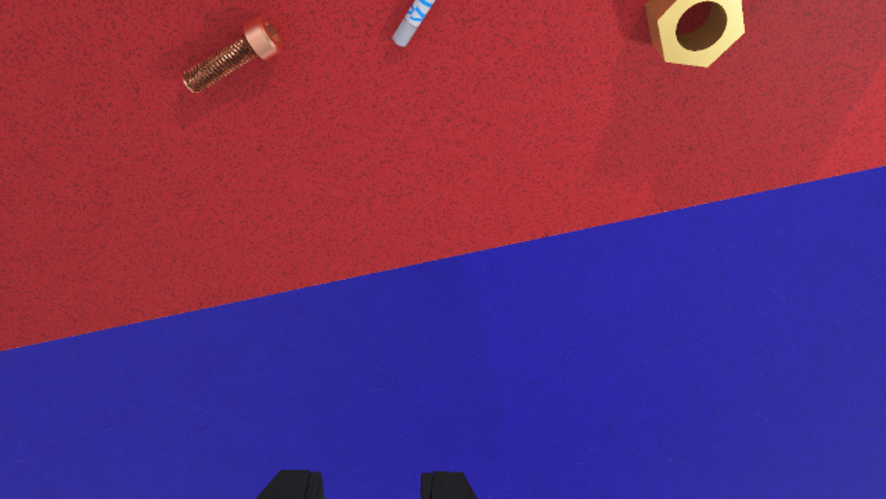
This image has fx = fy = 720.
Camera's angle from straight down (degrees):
39
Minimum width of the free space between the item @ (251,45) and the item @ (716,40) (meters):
0.176
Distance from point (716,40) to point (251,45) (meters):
0.220
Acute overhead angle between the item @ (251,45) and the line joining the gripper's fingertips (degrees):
29
